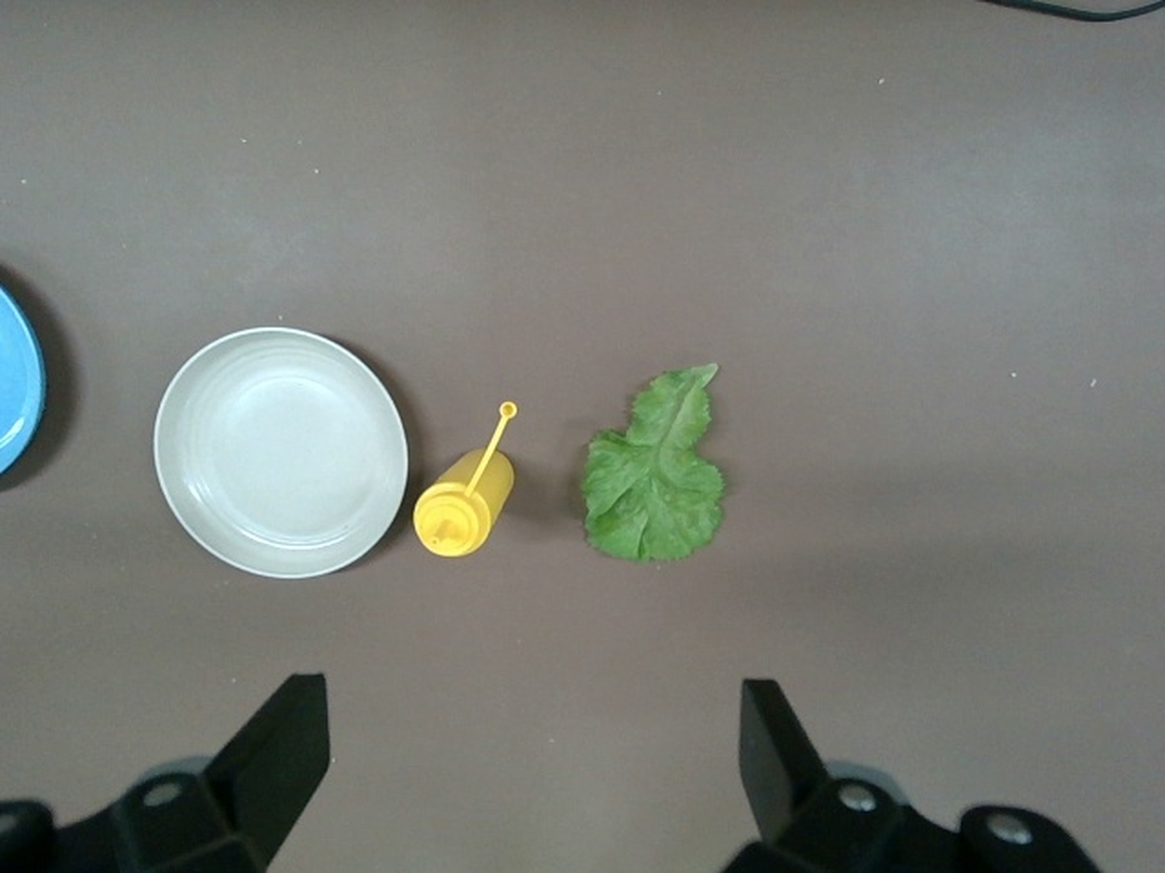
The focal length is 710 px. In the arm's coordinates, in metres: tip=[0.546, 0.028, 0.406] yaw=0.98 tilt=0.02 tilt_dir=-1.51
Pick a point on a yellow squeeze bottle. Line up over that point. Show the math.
Yellow squeeze bottle: pixel (455, 513)
Where the gripper would land: (574, 450)
Offset right in the image ≈ -0.068 m
Offset up in the image ≈ -0.015 m
Image right, in the arm's axes = (cos(yaw), sin(yaw)) = (cos(0.98), sin(0.98)) = (0.557, 0.830)
Image up, in the arm's axes = (-sin(yaw), cos(yaw)) = (-0.830, 0.557)
Move = offset right × image right + offset up × image up = -0.068 × (0.557, 0.830) + (-0.015) × (-0.830, 0.557) = (-0.025, -0.065) m
Goal = tip + move = (0.546, 0.028) + (-0.025, -0.065) = (0.521, -0.037) m
Distance to move = √((-0.025)² + (-0.065)²) = 0.070 m
Lined up before the move (within 0.02 m)? 0.070 ≥ 0.02, so no
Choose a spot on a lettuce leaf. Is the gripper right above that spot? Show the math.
Lettuce leaf: pixel (652, 495)
Where the gripper would land: (574, 450)
Offset right in the image ≈ 0.061 m
Offset up in the image ≈ -0.035 m
Image right, in the arm's axes = (cos(yaw), sin(yaw)) = (cos(0.98), sin(0.98)) = (0.557, 0.830)
Image up, in the arm's axes = (-sin(yaw), cos(yaw)) = (-0.830, 0.557)
Move = offset right × image right + offset up × image up = 0.061 × (0.557, 0.830) + (-0.035) × (-0.830, 0.557) = (0.063, 0.031) m
Goal = tip + move = (0.546, 0.028) + (0.063, 0.031) = (0.609, 0.059) m
Distance to move = √(0.063² + 0.031²) = 0.070 m
Lined up (within 0.02 m)? 0.070 ≥ 0.02, so no
